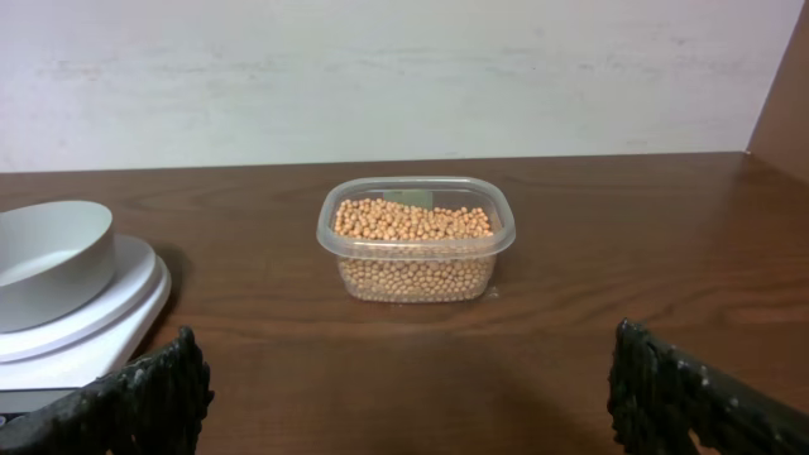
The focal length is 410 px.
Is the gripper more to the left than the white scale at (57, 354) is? No
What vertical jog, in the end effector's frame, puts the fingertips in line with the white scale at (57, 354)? 5.0 in down
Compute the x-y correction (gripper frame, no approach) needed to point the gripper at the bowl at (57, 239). 11.4 in left, 3.2 in down
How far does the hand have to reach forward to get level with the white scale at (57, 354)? 5.7 in
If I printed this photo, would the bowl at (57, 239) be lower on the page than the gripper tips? No
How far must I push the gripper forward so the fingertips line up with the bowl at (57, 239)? 9.1 in
